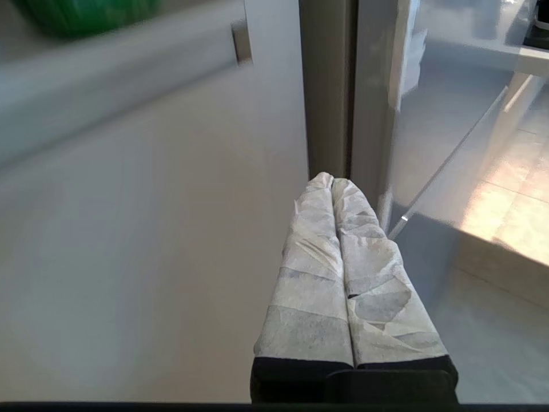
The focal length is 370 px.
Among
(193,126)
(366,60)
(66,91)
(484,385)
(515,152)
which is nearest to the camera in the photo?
(66,91)

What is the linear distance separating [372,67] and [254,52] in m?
0.140

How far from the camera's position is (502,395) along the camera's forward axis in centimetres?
106.2

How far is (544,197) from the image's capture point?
1.539 m

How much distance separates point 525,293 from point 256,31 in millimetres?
1411

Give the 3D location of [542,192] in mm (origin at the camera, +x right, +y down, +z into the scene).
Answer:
(1186, -60, 1558)

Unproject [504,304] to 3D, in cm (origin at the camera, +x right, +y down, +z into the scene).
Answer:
(80.8, 34.7, 124.4)

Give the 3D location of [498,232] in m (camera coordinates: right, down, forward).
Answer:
(0.928, 0.107, 1.472)

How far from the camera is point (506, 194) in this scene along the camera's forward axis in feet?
5.222

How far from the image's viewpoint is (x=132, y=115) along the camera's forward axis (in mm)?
229

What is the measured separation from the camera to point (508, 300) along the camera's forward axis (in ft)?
4.109

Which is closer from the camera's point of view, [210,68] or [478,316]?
[210,68]

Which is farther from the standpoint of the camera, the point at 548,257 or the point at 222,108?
the point at 548,257

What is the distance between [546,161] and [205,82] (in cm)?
194.6

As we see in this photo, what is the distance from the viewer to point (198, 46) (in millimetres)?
241

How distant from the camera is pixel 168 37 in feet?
0.740

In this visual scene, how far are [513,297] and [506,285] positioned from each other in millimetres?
50

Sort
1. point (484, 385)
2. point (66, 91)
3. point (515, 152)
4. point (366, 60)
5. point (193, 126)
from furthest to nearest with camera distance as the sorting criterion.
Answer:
point (515, 152), point (484, 385), point (366, 60), point (193, 126), point (66, 91)

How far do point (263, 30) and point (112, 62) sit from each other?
115 mm

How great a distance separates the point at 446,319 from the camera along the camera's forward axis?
1.261m

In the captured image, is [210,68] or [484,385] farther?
[484,385]

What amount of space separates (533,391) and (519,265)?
463 millimetres

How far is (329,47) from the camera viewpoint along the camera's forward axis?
0.367m
